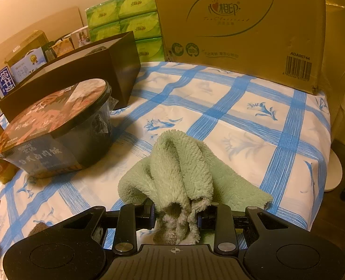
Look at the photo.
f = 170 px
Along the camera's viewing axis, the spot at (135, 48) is 0.433 metres out.
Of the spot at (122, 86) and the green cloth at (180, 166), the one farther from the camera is the spot at (122, 86).
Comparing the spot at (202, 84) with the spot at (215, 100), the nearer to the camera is the spot at (215, 100).
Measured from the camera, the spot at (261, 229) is 0.062 metres away.
